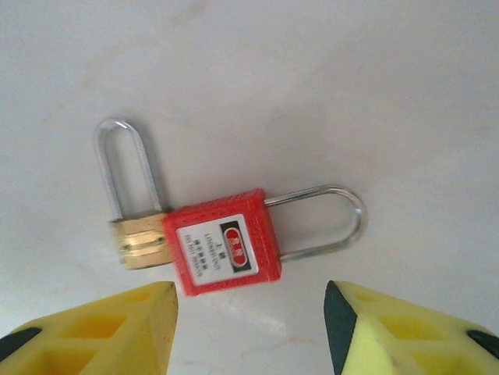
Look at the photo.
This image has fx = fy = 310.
Operator: Sweeping your eyes across this photo in one direction, from which side, right or left, should you start so that the brass padlock at <143, 246> is seen before the red padlock at <222, 242>?
Robot: left
Operator: If the red padlock at <222, 242> had been mistakenly moved to exactly where the brass padlock at <143, 246> is, which way would it need to go back in the image, right or left?
Robot: right
